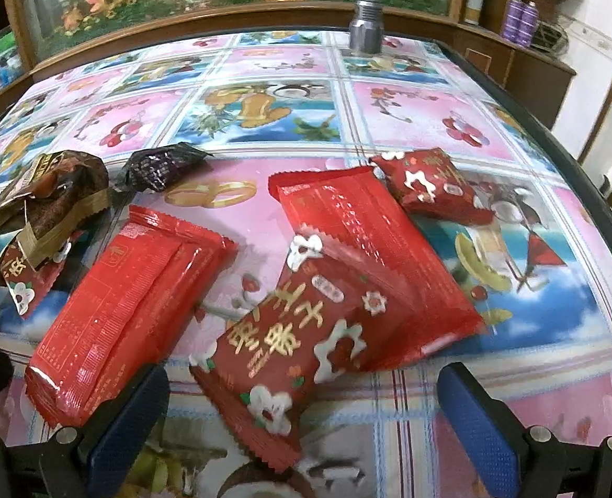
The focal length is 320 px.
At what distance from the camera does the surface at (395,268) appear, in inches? Around 4.9in
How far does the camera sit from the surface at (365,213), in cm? Around 14.4cm
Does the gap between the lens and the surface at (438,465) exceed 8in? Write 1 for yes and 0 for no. 0
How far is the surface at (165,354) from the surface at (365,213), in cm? Around 10.5cm
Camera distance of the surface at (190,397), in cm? Around 10.4cm
